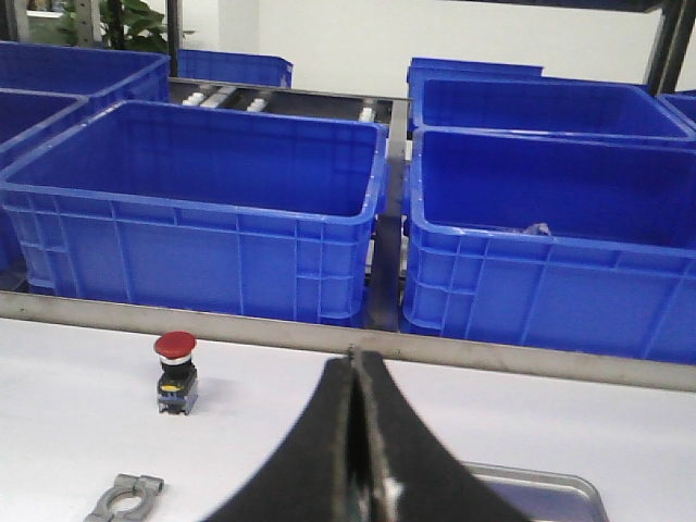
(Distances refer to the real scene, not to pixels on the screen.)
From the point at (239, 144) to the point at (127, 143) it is 6.9 in.
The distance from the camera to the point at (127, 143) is 33.3 in.
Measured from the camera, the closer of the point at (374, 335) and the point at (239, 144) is the point at (374, 335).
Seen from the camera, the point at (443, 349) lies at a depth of 24.6 in.
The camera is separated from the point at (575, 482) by 18.5 in.
